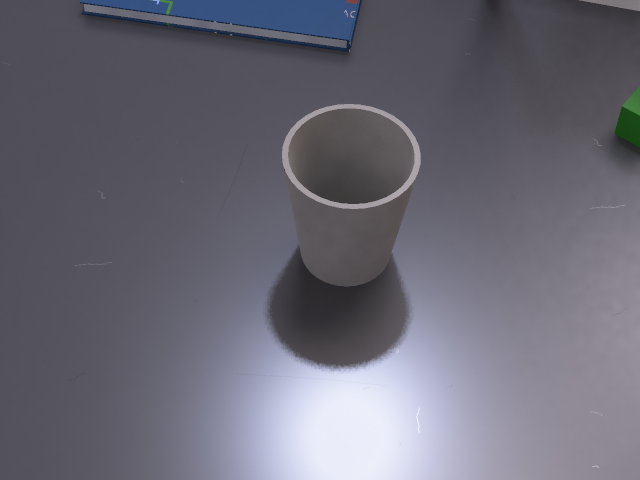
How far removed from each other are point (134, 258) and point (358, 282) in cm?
11.9

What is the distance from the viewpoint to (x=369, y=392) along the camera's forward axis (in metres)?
0.714

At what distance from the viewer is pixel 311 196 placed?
0.690 meters

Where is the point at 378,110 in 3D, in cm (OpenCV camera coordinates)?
(3.0, -6.5, 72.5)

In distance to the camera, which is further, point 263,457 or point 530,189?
point 530,189

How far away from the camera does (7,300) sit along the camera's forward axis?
74.2 cm

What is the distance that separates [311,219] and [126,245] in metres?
0.116

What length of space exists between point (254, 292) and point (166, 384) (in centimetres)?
7.1

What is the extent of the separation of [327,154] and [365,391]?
12.5 centimetres

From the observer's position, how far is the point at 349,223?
0.698m

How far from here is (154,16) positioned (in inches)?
34.12

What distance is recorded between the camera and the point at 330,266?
737 mm

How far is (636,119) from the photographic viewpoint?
2.641 feet

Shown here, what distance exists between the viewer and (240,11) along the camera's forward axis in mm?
863

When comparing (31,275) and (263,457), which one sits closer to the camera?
(263,457)

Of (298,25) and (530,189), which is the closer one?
(530,189)

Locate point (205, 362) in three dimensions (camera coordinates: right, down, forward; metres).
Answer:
(-0.058, 0.062, 0.722)

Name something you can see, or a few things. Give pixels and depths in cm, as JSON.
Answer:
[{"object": "cup", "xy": [349, 173], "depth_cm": 75.6}]
